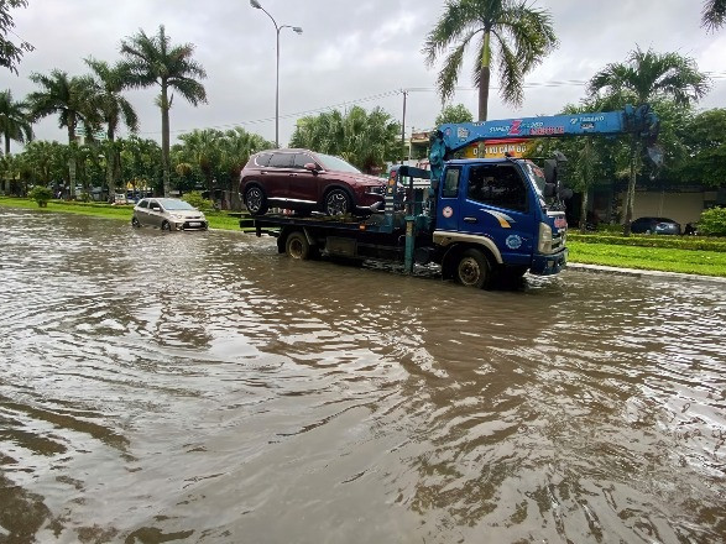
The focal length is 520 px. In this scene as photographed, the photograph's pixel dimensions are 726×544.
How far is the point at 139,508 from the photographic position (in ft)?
8.95

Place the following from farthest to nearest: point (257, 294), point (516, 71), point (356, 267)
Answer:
1. point (516, 71)
2. point (356, 267)
3. point (257, 294)

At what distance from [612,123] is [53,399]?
10.2 meters

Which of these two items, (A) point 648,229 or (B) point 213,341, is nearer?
(B) point 213,341

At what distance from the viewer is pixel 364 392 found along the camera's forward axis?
442cm

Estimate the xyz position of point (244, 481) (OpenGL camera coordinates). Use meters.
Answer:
(-0.69, -1.22, -3.00)

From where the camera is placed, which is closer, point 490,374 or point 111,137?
point 490,374

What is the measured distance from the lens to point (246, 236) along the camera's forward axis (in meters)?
20.4

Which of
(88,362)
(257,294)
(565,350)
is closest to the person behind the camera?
(88,362)

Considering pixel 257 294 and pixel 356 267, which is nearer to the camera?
pixel 257 294

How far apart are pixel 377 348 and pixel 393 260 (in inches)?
233

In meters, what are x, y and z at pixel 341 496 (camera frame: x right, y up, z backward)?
(-0.12, -1.25, -2.88)

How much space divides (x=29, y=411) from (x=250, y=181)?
958 cm

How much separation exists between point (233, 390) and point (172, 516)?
172 cm

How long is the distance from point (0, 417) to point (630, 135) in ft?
36.6

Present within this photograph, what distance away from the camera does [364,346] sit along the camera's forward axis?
5723 millimetres

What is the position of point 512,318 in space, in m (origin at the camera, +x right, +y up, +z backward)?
(2.13, -0.66, -7.43)

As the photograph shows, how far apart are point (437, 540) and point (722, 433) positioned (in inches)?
105

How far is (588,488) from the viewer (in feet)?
9.98

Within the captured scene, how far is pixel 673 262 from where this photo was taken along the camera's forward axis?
588 inches

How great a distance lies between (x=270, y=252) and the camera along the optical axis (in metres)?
14.9

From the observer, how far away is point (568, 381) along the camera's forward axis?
4.85m

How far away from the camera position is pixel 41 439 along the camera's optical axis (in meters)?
3.44
